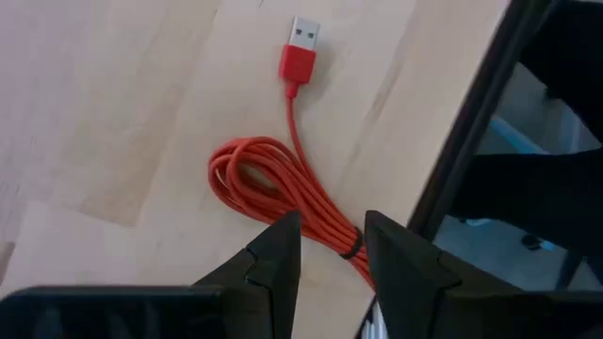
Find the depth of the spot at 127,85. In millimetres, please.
138 mm
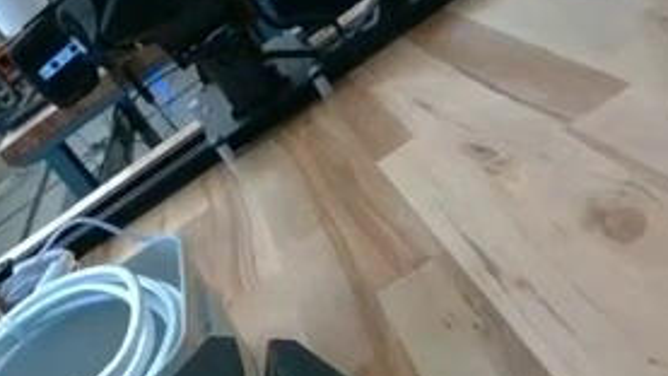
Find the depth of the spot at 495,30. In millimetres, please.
664 mm
